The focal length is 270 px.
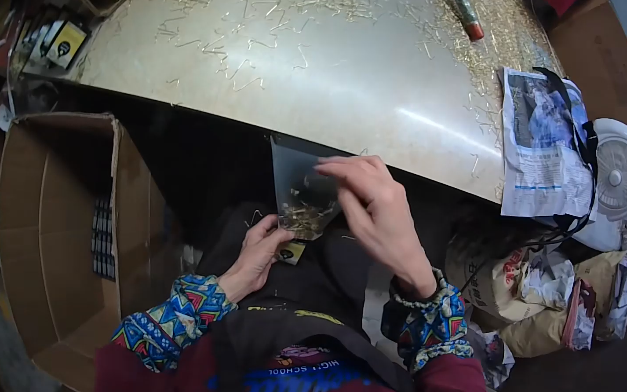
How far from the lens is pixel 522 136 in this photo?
1.231ft

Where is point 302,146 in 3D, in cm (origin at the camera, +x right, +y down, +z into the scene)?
(-1.4, -6.3, 34.0)

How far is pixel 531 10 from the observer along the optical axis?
42.0 cm

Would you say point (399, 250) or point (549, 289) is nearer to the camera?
point (399, 250)

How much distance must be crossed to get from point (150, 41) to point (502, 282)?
1.01 metres

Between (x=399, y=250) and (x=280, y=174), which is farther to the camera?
(x=280, y=174)

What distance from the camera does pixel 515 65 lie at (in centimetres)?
39.8

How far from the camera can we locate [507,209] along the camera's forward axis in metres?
0.38

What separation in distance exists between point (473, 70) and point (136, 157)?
0.61m

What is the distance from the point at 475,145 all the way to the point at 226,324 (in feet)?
1.44

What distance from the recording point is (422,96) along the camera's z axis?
0.36m

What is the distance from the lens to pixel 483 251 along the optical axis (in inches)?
30.01

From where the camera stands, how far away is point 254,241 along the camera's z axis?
1.288 ft

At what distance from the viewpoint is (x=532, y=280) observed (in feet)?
2.29

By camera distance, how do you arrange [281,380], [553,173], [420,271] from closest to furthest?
[281,380]
[420,271]
[553,173]

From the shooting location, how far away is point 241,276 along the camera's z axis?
0.36 meters

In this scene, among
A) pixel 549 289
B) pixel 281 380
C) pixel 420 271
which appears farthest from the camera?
pixel 549 289

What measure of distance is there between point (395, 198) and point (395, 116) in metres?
0.16

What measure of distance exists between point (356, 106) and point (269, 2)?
0.20 meters

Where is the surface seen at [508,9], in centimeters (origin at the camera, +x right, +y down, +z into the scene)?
(47.4, -43.3, 40.0)

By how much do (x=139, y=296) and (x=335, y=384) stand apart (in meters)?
0.39

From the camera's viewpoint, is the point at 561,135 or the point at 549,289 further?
the point at 549,289

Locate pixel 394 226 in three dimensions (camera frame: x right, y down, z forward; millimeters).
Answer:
(74, 29, 241)
